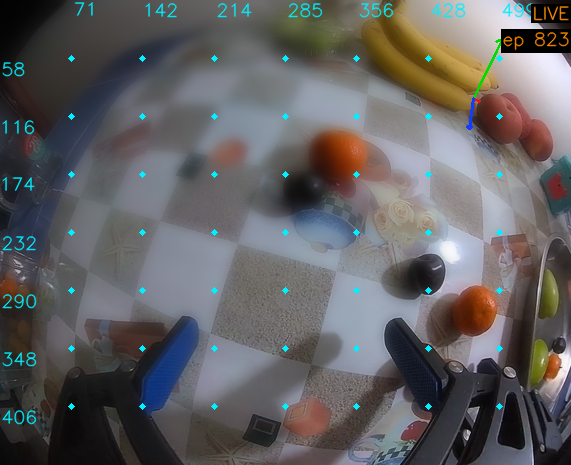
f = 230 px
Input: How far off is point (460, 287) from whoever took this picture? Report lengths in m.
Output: 0.134
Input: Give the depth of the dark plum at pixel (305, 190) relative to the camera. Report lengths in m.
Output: 0.133
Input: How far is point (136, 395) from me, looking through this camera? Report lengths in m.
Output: 0.045
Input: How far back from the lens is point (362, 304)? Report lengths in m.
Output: 0.133
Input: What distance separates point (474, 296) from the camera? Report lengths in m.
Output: 0.107
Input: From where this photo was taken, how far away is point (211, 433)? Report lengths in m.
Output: 0.101
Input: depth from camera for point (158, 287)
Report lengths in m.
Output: 0.137
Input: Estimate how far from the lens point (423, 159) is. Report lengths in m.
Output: 0.167
